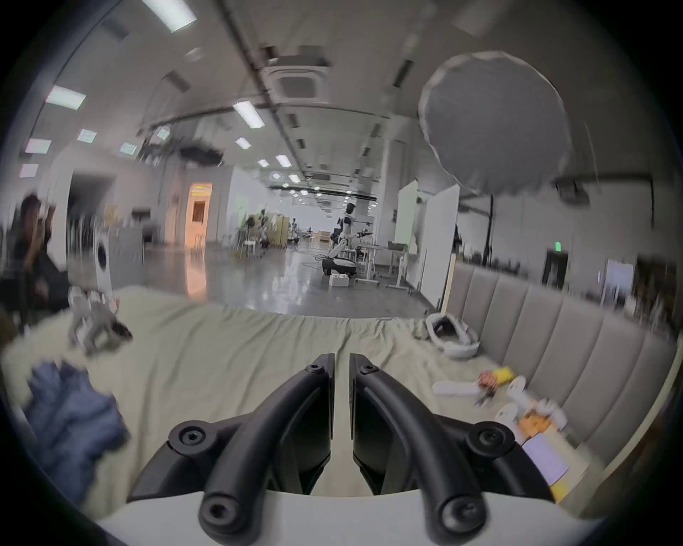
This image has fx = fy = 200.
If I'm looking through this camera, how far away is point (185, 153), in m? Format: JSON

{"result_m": 4.32}

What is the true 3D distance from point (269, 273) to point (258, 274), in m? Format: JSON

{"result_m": 0.24}

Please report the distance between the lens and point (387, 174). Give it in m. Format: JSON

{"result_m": 5.37}

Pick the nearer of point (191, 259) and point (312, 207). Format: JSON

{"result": "point (191, 259)"}

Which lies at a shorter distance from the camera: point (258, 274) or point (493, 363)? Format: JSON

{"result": "point (493, 363)"}

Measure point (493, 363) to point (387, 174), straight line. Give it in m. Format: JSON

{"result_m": 5.83}

